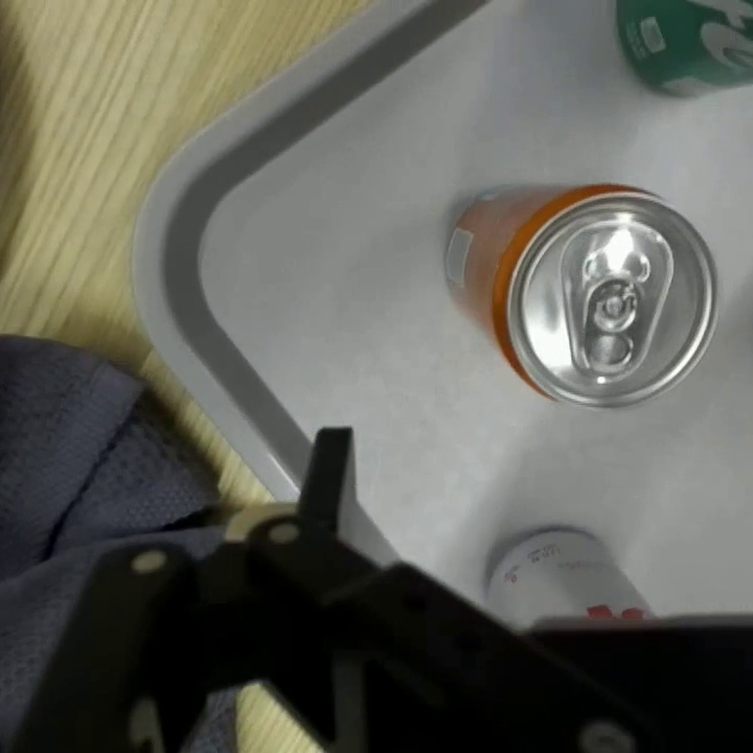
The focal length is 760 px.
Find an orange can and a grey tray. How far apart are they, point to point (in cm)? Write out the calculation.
Orange can: pixel (579, 263), depth ~ 18.5 cm
Grey tray: pixel (463, 97), depth ~ 27.2 cm
Gap in the image plane ~ 7.4 cm
Depth gap = 27.2 - 18.5 = 8.7 cm
Distance = sqrt(gap in the image plane**2 + depth gap**2) = sqrt(7.4**2 + 8.7**2) = 11.4 cm
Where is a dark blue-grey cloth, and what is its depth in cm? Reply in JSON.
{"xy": [3, 469], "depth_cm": 27.0}
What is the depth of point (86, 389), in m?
0.262
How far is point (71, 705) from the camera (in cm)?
8.0
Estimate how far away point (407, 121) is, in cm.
27.2
